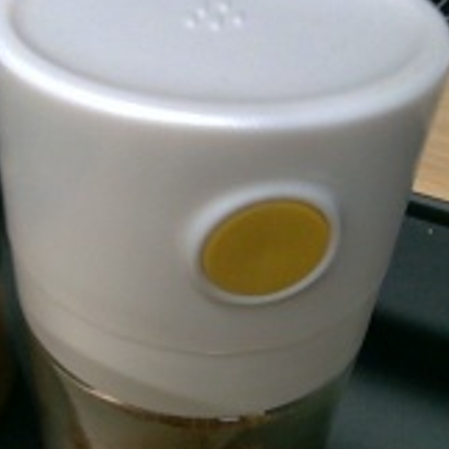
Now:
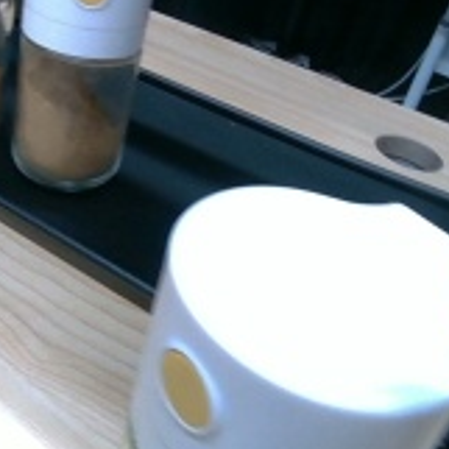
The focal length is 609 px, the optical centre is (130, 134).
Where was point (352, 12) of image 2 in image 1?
out of view
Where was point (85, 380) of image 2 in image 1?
out of view
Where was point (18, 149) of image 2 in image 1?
out of view
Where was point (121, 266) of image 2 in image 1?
out of view
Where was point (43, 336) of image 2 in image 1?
out of view
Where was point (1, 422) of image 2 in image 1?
out of view
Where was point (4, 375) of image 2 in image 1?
out of view
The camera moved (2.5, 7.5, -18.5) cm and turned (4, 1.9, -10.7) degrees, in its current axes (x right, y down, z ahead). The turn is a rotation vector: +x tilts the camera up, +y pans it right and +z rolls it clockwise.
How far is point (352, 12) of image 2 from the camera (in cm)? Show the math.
Match in image 1: out of view, so can't triangulate
Estimated depth: about 216.6 cm
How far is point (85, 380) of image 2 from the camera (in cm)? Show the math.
Match in image 1: out of view, so can't triangulate
Estimated depth: about 22.0 cm
